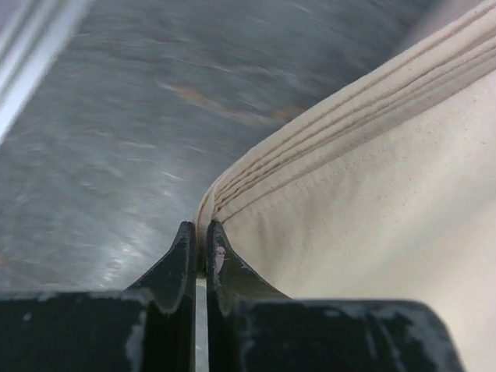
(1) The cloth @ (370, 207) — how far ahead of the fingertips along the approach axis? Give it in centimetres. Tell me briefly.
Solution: Approximately 6 cm.
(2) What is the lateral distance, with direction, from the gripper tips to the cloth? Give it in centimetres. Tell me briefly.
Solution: Best guess: 12 cm right.
